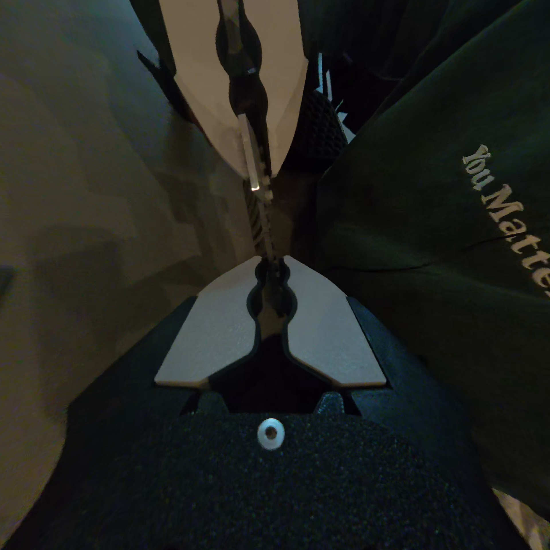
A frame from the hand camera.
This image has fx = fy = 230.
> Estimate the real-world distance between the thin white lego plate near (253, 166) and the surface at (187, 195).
13.5 centimeters
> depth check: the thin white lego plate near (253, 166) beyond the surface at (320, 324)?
yes
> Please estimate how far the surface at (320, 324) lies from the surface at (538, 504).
22.3 centimeters
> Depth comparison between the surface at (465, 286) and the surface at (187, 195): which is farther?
the surface at (187, 195)
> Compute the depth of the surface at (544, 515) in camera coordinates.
15.9 centimeters
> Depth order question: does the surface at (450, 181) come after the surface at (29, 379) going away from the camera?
yes
